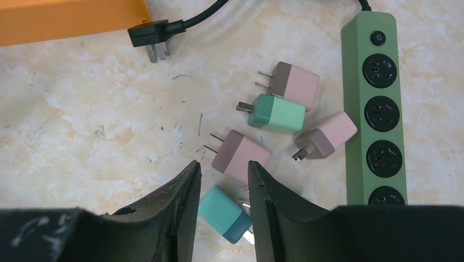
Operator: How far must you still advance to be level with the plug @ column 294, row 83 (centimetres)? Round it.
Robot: It's 11 centimetres.
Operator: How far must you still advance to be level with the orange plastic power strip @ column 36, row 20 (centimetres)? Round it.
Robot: It's 13 centimetres.
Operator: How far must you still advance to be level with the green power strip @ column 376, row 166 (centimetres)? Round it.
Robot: It's 4 centimetres.
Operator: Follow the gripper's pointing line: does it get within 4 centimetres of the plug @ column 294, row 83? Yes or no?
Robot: No.
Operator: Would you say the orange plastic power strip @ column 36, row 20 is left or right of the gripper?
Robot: I'd say left.
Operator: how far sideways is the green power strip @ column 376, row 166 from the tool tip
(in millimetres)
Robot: I'd say 143 millimetres right.
